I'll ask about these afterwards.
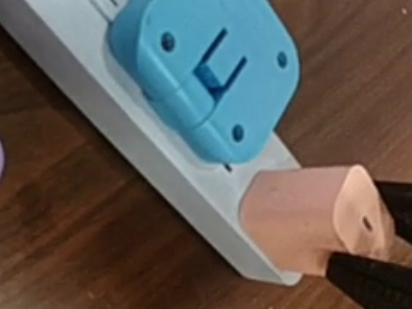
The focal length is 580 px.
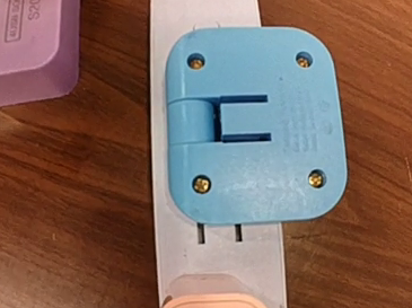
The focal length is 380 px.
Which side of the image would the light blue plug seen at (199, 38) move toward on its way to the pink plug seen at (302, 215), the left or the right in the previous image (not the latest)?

right

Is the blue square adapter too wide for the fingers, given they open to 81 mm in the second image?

no

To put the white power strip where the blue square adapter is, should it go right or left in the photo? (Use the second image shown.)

right

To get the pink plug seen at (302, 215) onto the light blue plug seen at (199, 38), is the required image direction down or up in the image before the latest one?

up

